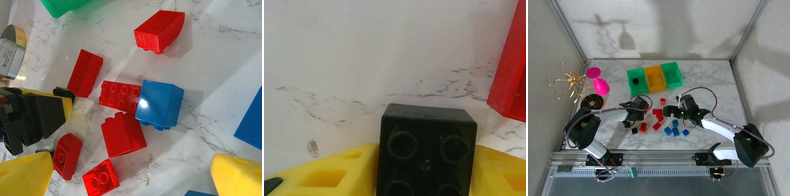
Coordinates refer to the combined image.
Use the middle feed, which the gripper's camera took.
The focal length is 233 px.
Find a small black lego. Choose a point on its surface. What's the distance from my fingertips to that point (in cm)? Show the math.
Where the fingertips would meet: pixel (423, 156), depth ≈ 9.5 cm
Small black lego: pixel (427, 156), depth ≈ 8.0 cm
Forward = object depth - fingertip depth = 8.0 - 9.5 = -1.5 cm
Right of the fingertips ≈ 0.1 cm
Down from the fingertips ≈ -0.5 cm
Distance = √(forward² + right² + down²) = √((-1.5)² + 0.1² + (-0.5)²) = 1.6 cm
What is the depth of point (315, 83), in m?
0.092
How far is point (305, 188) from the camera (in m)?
0.061
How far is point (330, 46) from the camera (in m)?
0.090
